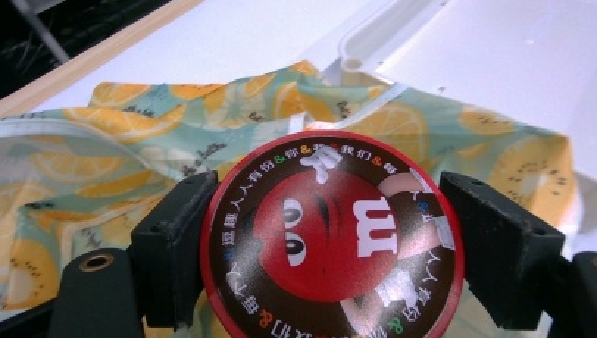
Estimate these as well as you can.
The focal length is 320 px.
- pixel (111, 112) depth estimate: 13.5 cm.
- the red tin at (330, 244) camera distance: 7.5 cm.
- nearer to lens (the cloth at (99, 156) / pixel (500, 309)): Pixel (500, 309).
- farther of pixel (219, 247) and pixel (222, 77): Pixel (222, 77).
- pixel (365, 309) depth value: 6.9 cm.
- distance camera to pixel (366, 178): 8.2 cm.
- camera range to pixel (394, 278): 7.2 cm.
